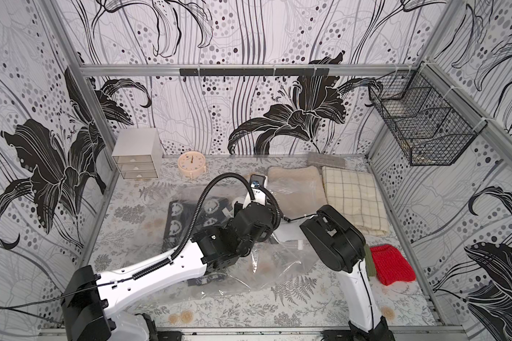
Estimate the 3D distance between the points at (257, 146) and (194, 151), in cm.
29.6
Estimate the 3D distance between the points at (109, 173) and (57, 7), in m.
0.655
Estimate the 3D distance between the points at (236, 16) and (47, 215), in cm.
83.9
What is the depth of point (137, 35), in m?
0.859
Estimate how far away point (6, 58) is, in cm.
64.9
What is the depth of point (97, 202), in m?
1.117
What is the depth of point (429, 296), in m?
0.864
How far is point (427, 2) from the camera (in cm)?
79.8
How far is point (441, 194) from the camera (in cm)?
86.2
